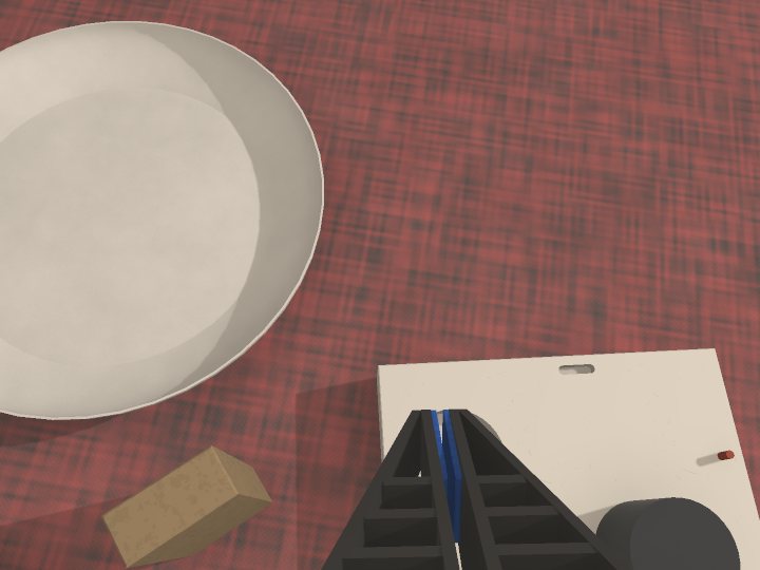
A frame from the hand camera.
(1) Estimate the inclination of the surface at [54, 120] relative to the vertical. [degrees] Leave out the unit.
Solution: 90
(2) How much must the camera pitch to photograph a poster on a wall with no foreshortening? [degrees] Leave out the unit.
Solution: 69
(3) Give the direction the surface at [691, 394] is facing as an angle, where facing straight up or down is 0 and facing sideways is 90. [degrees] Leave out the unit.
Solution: 0
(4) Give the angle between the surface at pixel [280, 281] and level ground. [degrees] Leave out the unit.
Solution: 29
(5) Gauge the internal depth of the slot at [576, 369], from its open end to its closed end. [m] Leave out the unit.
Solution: 0.006
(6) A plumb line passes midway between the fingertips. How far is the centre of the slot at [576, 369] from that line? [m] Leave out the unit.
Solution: 0.127
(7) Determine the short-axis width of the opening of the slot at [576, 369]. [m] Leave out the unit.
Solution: 0.005
